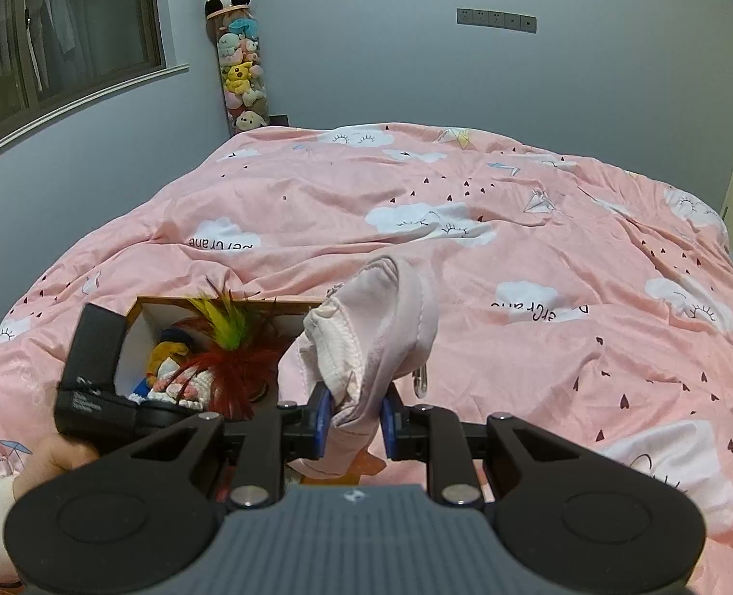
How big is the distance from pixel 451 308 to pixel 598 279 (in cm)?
28.2

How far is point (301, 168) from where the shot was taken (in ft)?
2.326

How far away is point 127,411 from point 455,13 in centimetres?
210.3

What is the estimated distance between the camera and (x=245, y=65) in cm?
174.4

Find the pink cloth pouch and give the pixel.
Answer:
(377, 337)

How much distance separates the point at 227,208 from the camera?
62.3cm

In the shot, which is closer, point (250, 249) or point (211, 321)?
point (211, 321)

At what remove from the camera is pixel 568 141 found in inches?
64.77

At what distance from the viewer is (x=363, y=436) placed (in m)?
0.127

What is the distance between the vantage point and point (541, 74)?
1.479 meters

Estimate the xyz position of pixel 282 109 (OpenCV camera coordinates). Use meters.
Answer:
(-0.530, -1.209, 2.044)

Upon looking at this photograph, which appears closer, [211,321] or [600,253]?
[211,321]

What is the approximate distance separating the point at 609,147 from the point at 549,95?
45.0cm

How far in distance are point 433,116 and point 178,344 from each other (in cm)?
190.9

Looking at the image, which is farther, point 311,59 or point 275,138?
point 311,59

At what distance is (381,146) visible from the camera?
1.007 metres

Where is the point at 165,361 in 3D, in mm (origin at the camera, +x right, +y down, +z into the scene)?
(-231, 73, 366)

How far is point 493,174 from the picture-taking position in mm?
760
